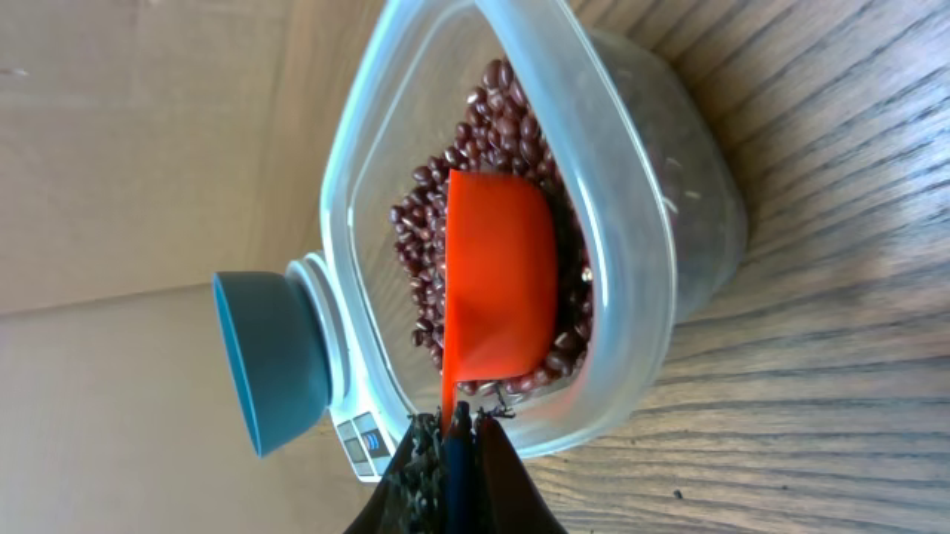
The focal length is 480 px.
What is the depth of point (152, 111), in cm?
52.7
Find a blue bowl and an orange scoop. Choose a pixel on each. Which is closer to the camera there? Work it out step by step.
Blue bowl: at (272, 333), depth ≈ 36.8 cm
Orange scoop: at (499, 224), depth ≈ 12.2 cm
Depths: 12.2 < 36.8
Answer: orange scoop
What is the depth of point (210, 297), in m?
1.13
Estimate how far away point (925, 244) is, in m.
0.10
